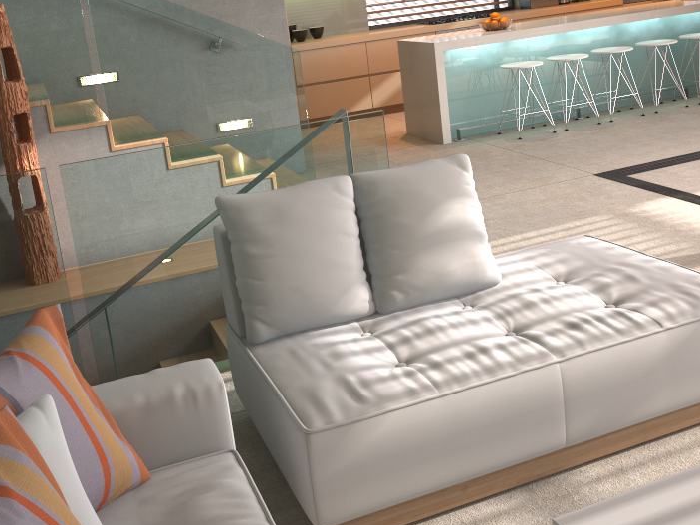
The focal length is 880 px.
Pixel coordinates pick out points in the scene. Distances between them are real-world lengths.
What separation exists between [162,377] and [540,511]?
1.14 m

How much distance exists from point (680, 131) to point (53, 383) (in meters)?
6.22

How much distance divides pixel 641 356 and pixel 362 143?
4.97 ft

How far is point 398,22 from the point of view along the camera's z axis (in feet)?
33.3

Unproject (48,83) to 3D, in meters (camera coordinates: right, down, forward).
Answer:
(-1.80, -1.07, 5.18)

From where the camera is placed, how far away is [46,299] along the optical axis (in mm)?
3422

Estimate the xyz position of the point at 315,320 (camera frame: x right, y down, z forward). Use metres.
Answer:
(-0.12, 0.19, 3.01)

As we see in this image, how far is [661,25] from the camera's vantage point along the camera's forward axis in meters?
8.36

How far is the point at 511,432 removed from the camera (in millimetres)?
2604

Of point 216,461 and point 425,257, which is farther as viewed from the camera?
point 425,257

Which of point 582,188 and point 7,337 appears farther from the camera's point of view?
point 582,188

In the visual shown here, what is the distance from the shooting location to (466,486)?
2.65 metres

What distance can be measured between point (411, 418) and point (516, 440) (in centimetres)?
35

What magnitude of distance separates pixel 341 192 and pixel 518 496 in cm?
112

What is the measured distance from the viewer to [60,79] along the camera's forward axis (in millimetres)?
5200

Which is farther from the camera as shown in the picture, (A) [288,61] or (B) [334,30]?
(B) [334,30]

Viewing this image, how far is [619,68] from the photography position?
8.31 metres

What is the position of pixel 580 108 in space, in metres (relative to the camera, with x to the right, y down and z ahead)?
(2.15, -1.43, 8.07)

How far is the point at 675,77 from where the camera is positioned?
8.57 metres

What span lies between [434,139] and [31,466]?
6.57 m

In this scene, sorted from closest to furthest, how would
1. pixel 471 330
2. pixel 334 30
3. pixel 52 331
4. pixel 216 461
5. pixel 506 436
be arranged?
pixel 52 331, pixel 216 461, pixel 506 436, pixel 471 330, pixel 334 30

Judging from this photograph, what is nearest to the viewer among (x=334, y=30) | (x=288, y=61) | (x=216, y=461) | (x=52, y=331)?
(x=52, y=331)

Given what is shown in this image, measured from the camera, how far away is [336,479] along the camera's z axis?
244 centimetres
